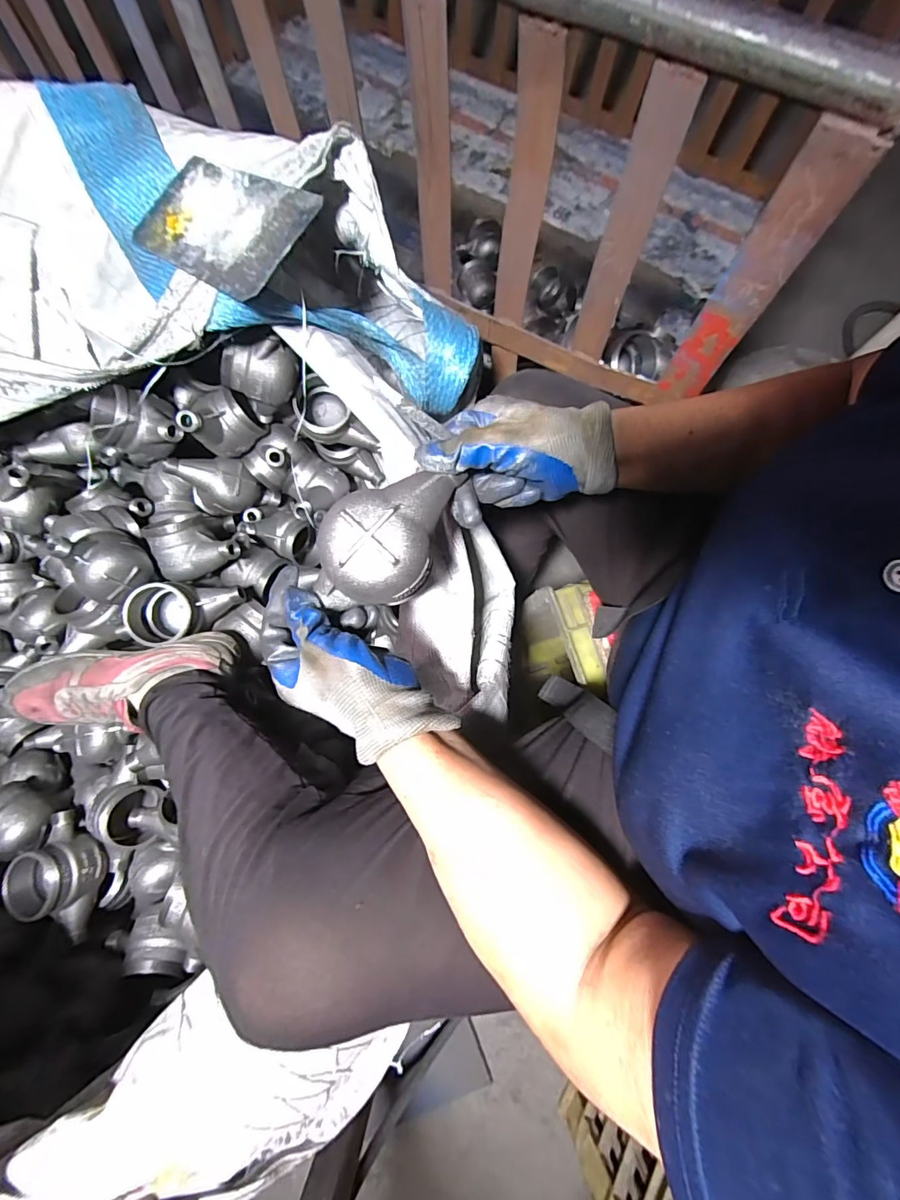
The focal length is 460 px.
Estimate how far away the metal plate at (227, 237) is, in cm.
45.0
